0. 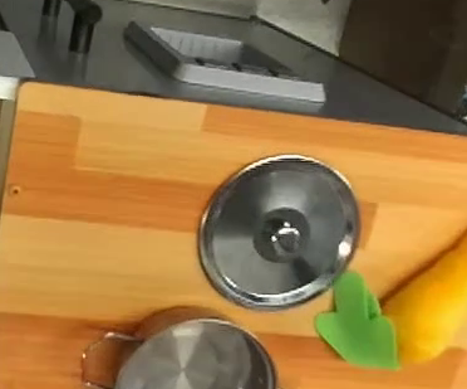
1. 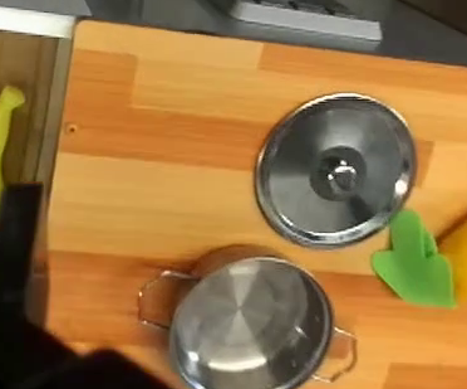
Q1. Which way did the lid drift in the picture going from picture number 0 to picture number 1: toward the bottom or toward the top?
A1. toward the top

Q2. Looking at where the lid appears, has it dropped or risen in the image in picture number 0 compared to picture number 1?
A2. dropped

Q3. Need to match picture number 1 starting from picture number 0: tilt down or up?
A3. down

